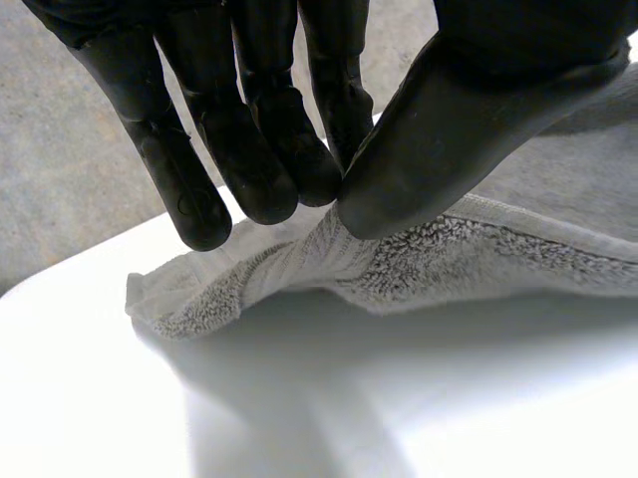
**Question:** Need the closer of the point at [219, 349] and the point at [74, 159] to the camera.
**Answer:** Checking the point at [219, 349] against the point at [74, 159], the one with less depth is the point at [219, 349].

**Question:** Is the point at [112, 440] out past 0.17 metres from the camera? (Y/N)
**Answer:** Y

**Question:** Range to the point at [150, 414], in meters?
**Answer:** The camera sees the point at [150, 414] at a depth of 0.290 metres.

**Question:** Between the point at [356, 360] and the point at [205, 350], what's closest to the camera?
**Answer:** Of the point at [356, 360] and the point at [205, 350], the shallower in depth is the point at [356, 360].

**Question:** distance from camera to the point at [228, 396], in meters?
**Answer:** From the viewpoint of this photo, the point at [228, 396] is 0.280 metres away.

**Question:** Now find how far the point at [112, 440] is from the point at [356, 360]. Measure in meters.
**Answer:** The point at [356, 360] and the point at [112, 440] sit about 0.187 metres from each other.

